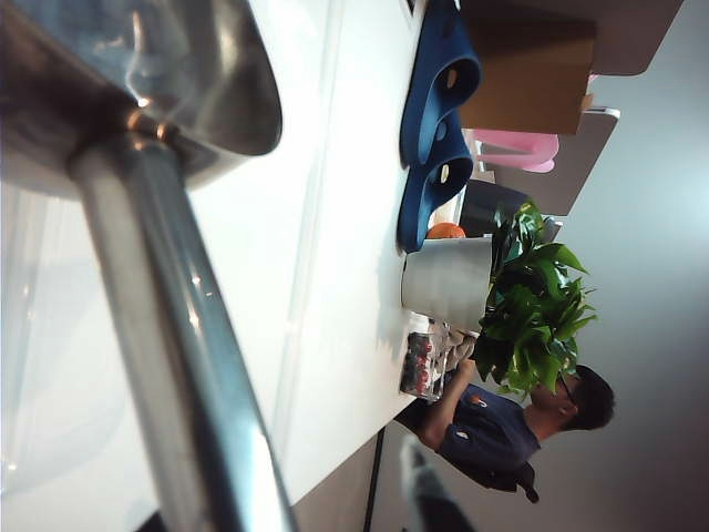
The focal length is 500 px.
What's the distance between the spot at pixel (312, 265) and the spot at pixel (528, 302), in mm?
345mm.
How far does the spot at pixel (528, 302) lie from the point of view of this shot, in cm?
65.7cm.
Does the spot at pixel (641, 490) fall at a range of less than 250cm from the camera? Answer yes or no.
No.
